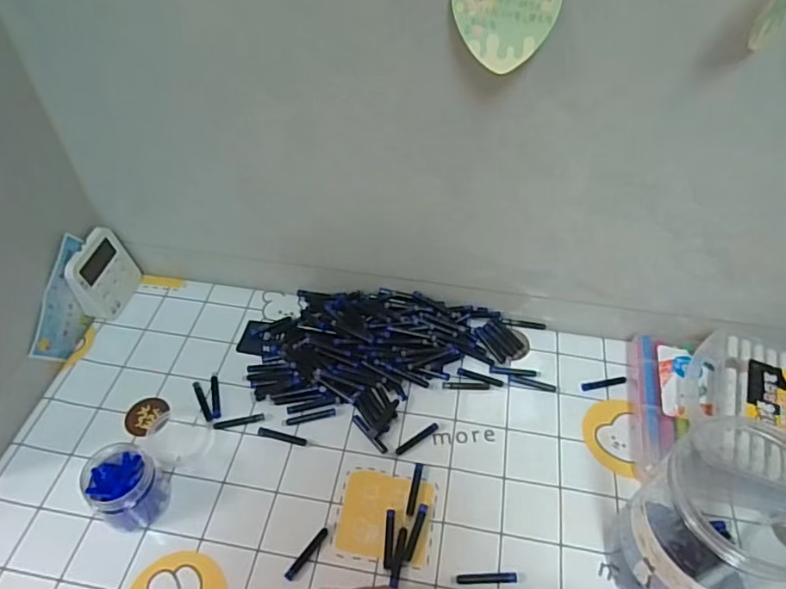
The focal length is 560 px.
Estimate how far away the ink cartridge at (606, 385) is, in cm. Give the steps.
Endpoints: (581, 388), (626, 380)
Actual span ≈ 4.6 cm
Span in the image = √((626 - 581)² + (388 - 380)²) = 46 px
Depth = focal length · actual span / span in the image = 560 · 4.6 / 46 = 56.0 cm
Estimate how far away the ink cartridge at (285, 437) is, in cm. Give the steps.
Endpoints: (257, 430), (307, 443)
Actual span ≈ 4.7 cm
Span in the image = √((307 - 257)² + (443 - 430)²) = 52 px
Depth = focal length · actual span / span in the image = 560 · 4.7 / 52 = 50.6 cm
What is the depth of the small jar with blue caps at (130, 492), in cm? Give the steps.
Endpoints: (94, 454), (158, 518)
Actual span ≈ 7.3 cm
Span in the image = √((158 - 94)² + (518 - 454)²) = 91 px
Depth = focal length · actual span / span in the image = 560 · 7.3 / 91 = 44.9 cm
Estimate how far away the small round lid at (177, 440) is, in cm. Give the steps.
Endpoints: (198, 415), (156, 461)
Actual span ≈ 5.7 cm
Span in the image = √((198 - 156)² + (461 - 415)²) = 62 px
Depth = focal length · actual span / span in the image = 560 · 5.7 / 62 = 51.5 cm
